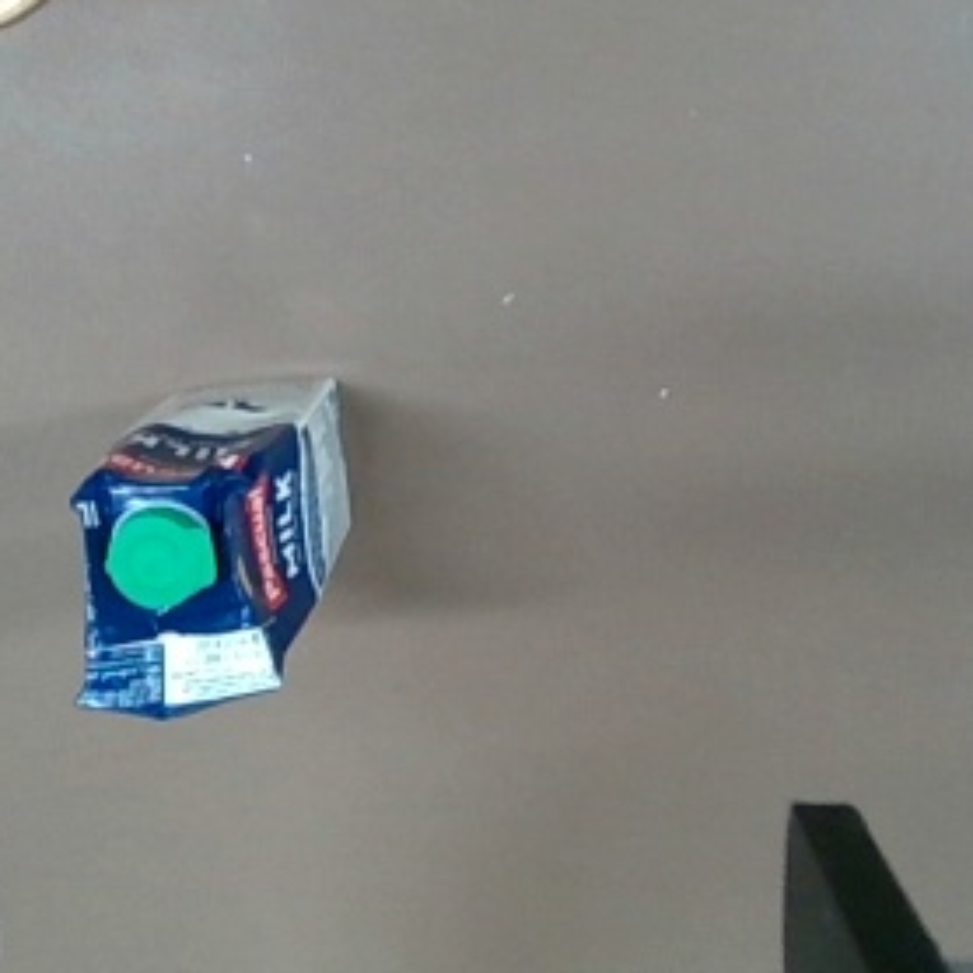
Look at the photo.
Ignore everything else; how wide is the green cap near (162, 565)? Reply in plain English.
The real-world width of the green cap near (162, 565) is close to 3.5cm.
